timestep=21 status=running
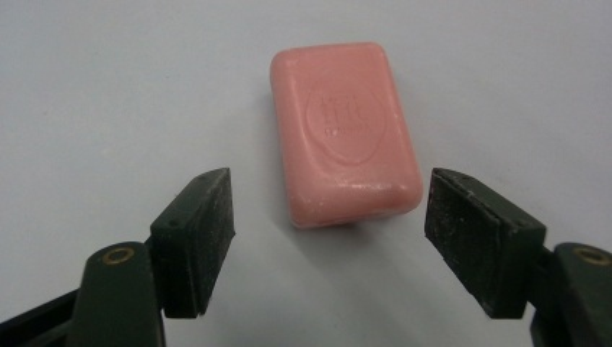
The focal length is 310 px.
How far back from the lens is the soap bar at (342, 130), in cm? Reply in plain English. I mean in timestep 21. It's about 12.1 cm away.
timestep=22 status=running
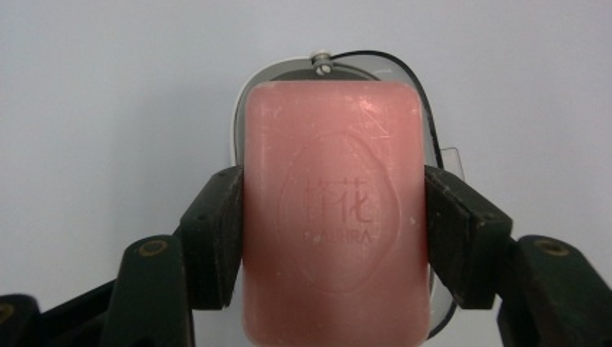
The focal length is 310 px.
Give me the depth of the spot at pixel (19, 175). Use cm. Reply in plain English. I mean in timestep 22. It's 17.6 cm away.
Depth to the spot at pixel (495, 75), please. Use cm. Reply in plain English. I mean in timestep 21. 16.3 cm, roughly.
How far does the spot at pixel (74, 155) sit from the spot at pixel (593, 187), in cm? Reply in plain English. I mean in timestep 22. I'd say 30.7 cm.
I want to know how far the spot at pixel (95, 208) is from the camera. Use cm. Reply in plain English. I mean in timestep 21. I'd say 13.6 cm.
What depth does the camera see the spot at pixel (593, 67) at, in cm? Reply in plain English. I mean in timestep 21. Approximately 16.6 cm.
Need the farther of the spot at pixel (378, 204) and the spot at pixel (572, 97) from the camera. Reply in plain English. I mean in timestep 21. Looks like the spot at pixel (572, 97).
